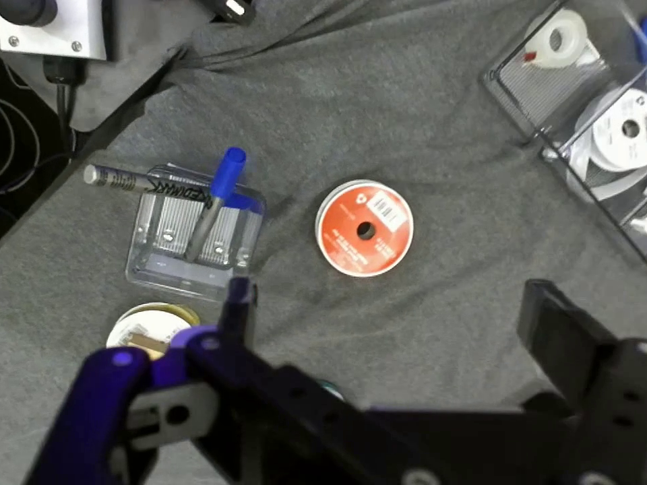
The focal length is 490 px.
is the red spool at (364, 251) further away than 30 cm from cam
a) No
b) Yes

b

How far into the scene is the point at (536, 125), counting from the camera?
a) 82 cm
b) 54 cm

b

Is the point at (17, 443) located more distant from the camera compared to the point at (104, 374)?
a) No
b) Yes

b

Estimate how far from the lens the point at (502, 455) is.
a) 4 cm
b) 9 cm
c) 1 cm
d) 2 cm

b

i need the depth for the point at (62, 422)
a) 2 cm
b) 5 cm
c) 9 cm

c

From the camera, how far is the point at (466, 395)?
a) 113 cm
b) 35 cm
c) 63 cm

c

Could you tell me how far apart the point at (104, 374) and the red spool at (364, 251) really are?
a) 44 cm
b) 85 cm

a

